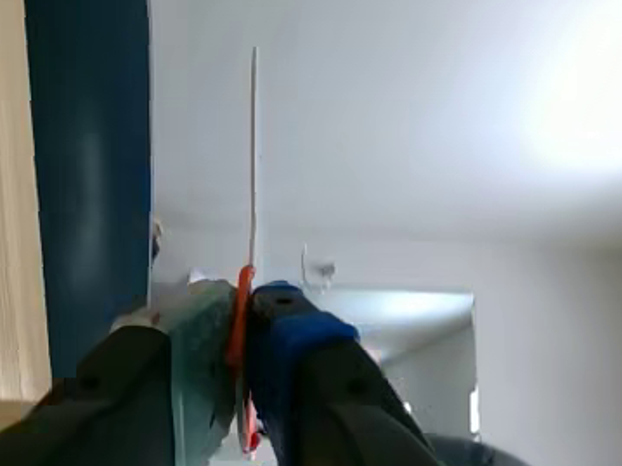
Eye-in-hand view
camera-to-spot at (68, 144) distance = 1.8 feet
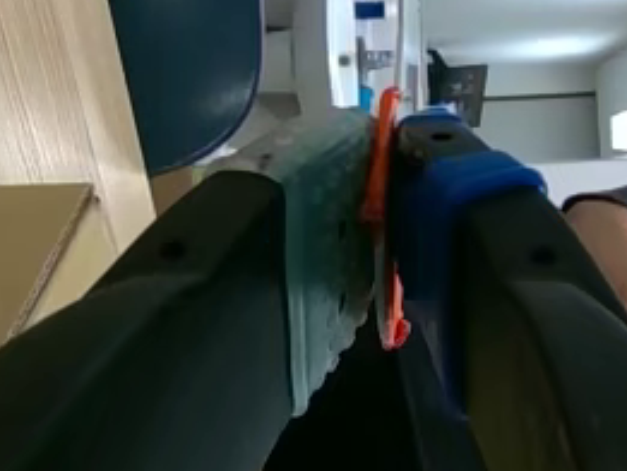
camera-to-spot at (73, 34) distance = 1.6 feet
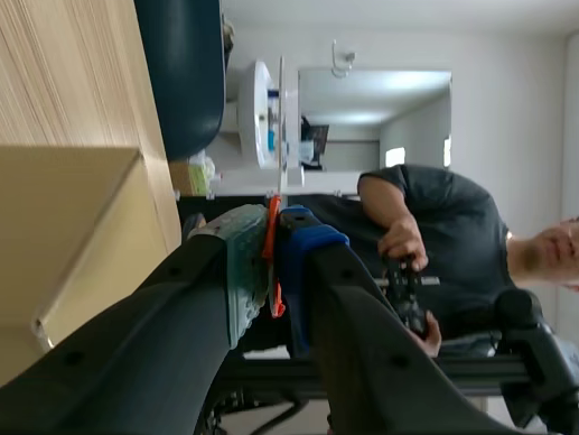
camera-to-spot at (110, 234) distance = 0.5 feet
